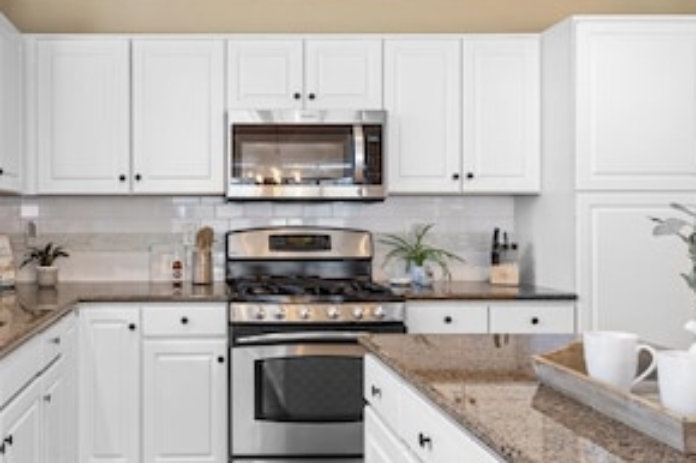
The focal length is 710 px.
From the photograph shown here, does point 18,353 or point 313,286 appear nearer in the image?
point 18,353

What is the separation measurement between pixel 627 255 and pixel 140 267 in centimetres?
233

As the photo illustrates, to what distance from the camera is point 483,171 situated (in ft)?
12.2

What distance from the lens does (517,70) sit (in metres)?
3.72

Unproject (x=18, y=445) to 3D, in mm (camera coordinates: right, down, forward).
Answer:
(-1026, 667, 2065)

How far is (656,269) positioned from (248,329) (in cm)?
185

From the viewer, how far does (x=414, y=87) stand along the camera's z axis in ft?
11.9

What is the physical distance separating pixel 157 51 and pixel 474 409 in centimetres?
260

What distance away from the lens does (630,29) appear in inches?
137

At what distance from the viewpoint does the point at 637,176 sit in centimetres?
350

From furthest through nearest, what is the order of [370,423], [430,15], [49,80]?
[430,15]
[49,80]
[370,423]

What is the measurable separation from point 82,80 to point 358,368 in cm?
189

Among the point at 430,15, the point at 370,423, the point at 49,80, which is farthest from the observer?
the point at 430,15

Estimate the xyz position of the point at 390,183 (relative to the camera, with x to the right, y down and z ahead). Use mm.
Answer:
(180, -242, 3621)

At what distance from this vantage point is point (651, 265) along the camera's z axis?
11.5 ft

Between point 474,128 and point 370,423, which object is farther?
point 474,128

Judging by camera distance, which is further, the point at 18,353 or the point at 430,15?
the point at 430,15

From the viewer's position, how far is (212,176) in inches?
136

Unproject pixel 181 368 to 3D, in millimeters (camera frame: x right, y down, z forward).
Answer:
(-760, 615, 3115)

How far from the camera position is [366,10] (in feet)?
12.7

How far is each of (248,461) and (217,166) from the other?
4.56 ft

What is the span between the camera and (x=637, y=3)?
4.16 meters

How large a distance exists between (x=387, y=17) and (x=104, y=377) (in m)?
2.38
